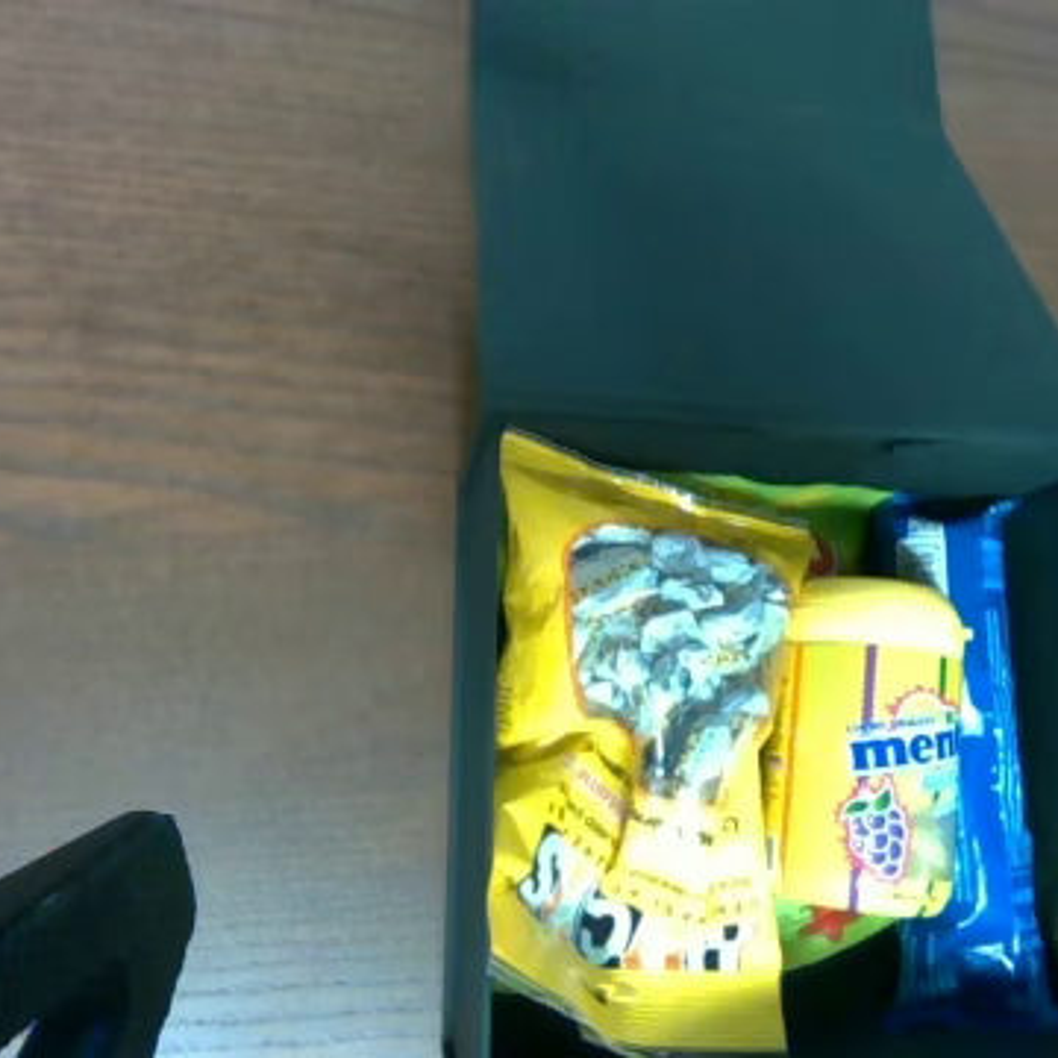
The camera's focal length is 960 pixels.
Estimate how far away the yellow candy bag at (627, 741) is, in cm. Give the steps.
Actual size ≈ 7.2 cm
Edge pixels: (497, 738), (758, 746)
Size in the image = √((758 - 497)² + (746 - 738)²) = 261 px
Distance = focal length · actual size / size in the image = 960 · 7.2 / 261 = 26.5 cm
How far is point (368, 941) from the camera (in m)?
0.293
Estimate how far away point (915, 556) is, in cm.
31.5
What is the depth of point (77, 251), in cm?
31.6
